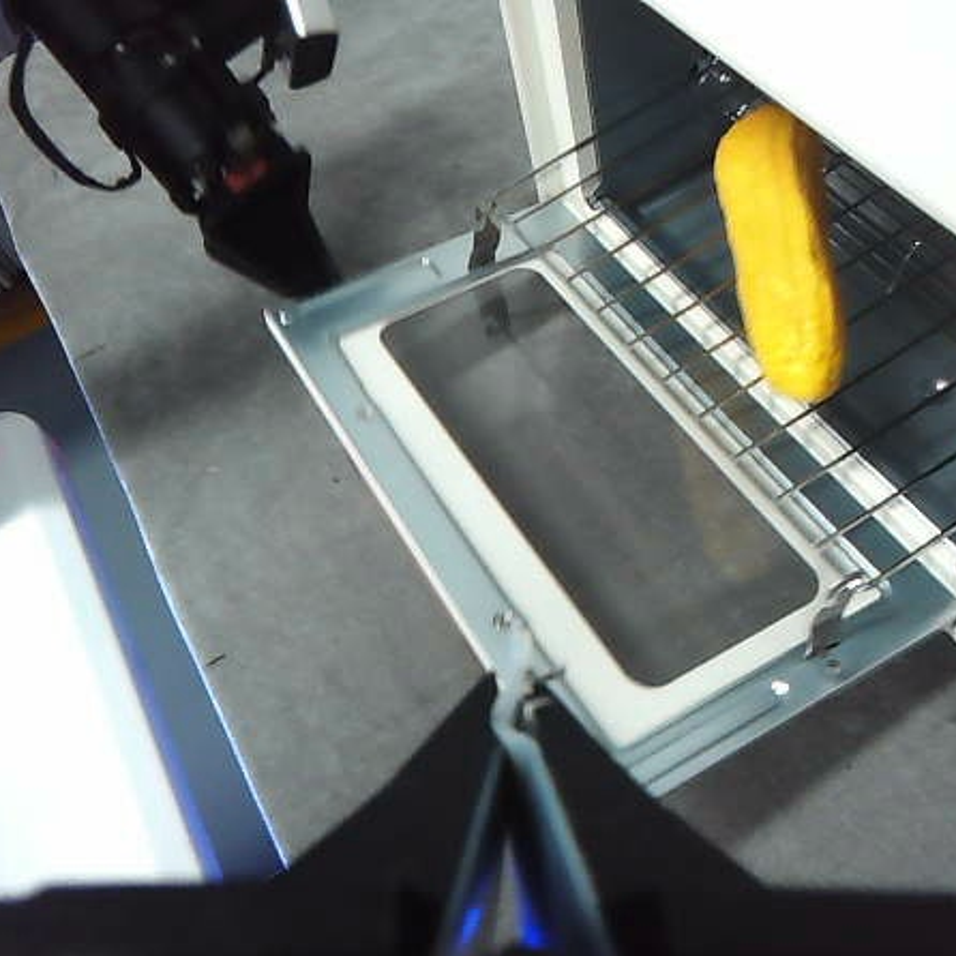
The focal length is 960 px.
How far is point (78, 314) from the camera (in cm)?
57.7
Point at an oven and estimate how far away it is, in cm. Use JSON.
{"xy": [665, 541], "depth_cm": 43.9}
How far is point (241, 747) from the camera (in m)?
0.422
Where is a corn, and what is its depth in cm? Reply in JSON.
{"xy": [770, 191], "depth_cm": 36.5}
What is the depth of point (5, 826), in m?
0.423
